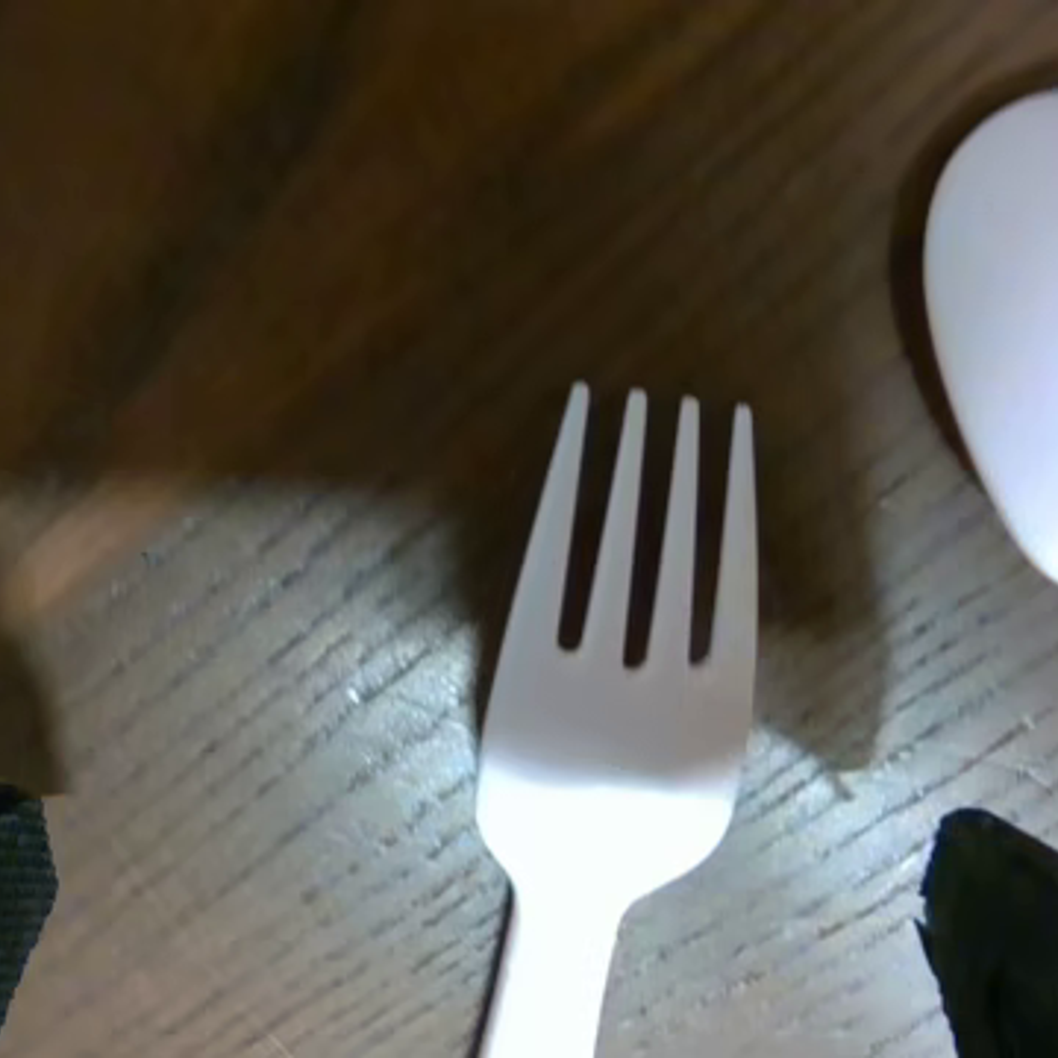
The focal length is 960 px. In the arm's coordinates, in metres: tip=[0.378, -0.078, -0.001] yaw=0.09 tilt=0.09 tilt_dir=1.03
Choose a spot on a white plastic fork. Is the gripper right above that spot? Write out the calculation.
White plastic fork: at (615, 739)
Going straight down, the gripper lands at: (473, 820)
Offset right in the image ≈ 0.015 m
Offset up in the image ≈ 0.011 m
Image right, in the arm's axes = (cos(yaw), sin(yaw)) = (cos(0.09), sin(0.09)) = (0.996, 0.090)
Image up, in the arm's axes = (-sin(yaw), cos(yaw)) = (-0.090, 0.996)
Move = offset right × image right + offset up × image up = 0.015 × (0.996, 0.090) + 0.011 × (-0.090, 0.996) = (0.014, 0.012) m
Target = tip + move = (0.378, -0.078) + (0.014, 0.012) = (0.392, -0.066) m
Length of the move = √(0.014² + 0.012²) = 0.018 m
Lined up (within 0.02 m)? 0.018 < 0.02, so yes
